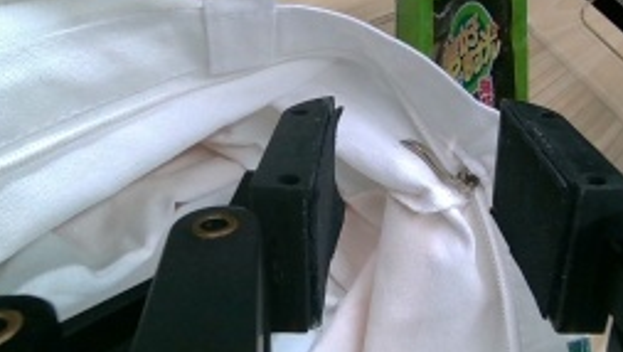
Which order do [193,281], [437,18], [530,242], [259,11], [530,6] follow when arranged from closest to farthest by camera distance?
1. [193,281]
2. [530,242]
3. [259,11]
4. [437,18]
5. [530,6]

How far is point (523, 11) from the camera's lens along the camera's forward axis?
0.28 m

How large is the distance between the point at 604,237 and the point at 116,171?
159 millimetres

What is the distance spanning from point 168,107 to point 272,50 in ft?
0.14

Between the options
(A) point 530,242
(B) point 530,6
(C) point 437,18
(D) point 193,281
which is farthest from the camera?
(B) point 530,6

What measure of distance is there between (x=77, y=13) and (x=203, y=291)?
0.15m

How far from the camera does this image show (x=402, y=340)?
20.4cm

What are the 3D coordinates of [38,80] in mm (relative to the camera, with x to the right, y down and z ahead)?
(-80, -29, 169)

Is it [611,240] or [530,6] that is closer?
[611,240]

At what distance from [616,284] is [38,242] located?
184 mm

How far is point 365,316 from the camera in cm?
21.6

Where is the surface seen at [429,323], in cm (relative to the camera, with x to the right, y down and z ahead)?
(4.5, 5.6, 20.3)

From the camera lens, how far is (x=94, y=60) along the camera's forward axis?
0.579 feet

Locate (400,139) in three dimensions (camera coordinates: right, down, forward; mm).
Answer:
(36, -15, 214)

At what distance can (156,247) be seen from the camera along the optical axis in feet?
0.70

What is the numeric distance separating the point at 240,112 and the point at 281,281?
5.37 inches

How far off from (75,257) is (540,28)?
39.8cm

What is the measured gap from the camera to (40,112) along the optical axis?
0.17 meters

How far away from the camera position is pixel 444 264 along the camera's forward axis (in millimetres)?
201

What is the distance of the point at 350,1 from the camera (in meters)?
0.37

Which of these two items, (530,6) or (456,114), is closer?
(456,114)

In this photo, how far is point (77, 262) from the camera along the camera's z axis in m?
0.20
